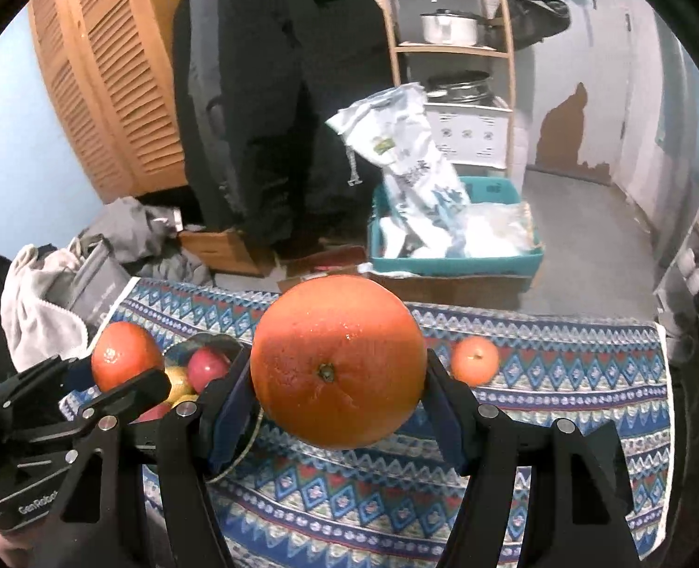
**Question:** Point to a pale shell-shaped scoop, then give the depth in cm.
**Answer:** I don't see any pale shell-shaped scoop in this image.

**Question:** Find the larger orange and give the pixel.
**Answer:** column 338, row 362

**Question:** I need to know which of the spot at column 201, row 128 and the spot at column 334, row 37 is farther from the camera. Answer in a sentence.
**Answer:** The more distant is the spot at column 201, row 128.

